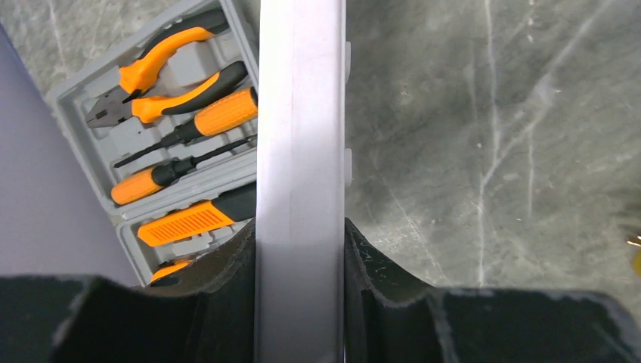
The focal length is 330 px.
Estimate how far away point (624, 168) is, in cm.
19.4
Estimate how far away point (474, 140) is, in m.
0.214
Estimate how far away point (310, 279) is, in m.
0.107
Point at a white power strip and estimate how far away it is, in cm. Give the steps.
Location: (301, 114)
Edges: (257, 180), (344, 182)
Apparent span = sqrt((344 - 257)**2 + (182 - 180)**2) = 87 px
Real span ~ 2.9 cm
Depth = focal length * real span / apparent span = 330 * 2.9 / 87 = 11.0 cm
